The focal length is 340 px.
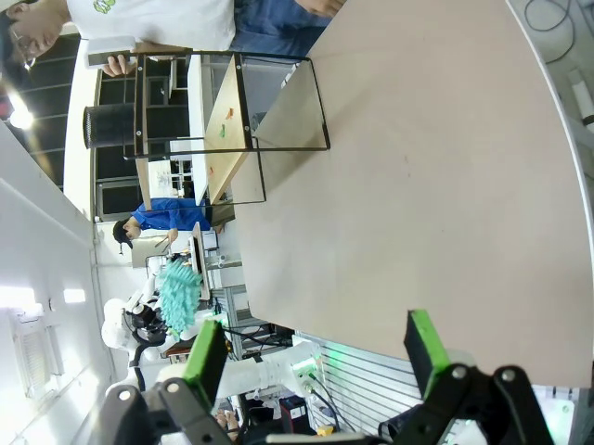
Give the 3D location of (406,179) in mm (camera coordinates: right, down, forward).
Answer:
(148, -68, 433)

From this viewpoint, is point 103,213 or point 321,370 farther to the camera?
point 103,213

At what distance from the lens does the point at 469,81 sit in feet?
1.015

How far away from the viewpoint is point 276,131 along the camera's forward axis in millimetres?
839

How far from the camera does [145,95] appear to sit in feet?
1.623

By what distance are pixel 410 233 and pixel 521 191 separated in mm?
178

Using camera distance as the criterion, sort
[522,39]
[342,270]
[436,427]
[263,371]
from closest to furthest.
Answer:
[436,427], [522,39], [342,270], [263,371]

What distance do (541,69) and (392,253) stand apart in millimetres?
325

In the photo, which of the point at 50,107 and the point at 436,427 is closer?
the point at 436,427

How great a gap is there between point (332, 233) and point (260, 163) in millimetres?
435

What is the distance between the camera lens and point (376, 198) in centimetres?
49.9

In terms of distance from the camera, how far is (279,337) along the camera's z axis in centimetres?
264.0

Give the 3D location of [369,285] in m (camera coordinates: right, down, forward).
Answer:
(0.119, 0.092, 0.536)

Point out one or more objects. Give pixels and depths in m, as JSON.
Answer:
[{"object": "shelf", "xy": [224, 103], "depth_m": 0.652}]

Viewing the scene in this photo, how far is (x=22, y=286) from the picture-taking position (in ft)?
7.367

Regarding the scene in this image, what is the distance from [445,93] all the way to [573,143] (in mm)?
171

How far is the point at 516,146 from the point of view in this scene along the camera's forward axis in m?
0.272

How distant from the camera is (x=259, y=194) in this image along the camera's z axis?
1.020 metres
